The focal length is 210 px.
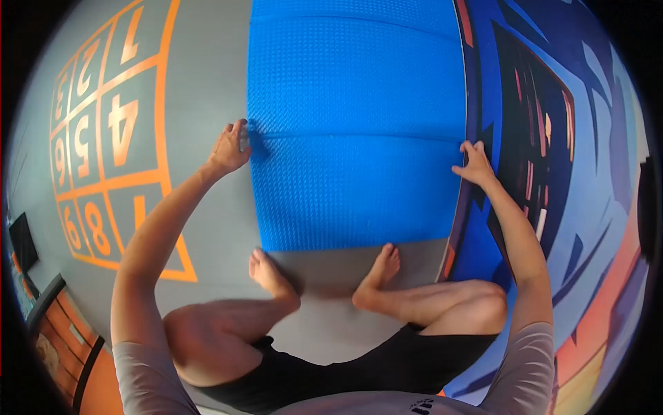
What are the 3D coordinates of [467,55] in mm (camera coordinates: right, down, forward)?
(414, -476, 407)

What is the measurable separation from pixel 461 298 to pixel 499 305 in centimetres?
7.8

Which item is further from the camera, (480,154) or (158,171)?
(158,171)

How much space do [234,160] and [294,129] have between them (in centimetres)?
17.7

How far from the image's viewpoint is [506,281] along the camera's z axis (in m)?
0.364

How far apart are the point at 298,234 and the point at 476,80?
27.39 inches

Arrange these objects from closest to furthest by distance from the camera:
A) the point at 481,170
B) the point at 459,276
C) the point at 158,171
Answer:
the point at 481,170 → the point at 158,171 → the point at 459,276

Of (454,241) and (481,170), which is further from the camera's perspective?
(454,241)

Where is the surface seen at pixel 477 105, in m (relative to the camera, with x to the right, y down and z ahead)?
(0.419, -0.306, 0.443)

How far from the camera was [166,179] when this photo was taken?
1.569ft

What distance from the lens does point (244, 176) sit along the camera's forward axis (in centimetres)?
51.3

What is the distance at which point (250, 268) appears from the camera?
0.613 m

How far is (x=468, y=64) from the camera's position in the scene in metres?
0.417

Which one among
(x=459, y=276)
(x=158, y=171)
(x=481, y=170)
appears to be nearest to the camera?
(x=481, y=170)

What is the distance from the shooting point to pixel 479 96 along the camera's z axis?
424mm

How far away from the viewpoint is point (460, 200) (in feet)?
1.948

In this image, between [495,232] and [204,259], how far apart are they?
2.760 ft

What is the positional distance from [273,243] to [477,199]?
60.8 cm

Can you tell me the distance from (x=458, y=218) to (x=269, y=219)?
1.936 feet

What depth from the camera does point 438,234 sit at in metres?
0.654

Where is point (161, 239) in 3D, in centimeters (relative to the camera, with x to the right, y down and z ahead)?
(-23.9, 3.8, 22.6)

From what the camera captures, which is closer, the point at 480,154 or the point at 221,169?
the point at 221,169

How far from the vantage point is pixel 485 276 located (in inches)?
17.94
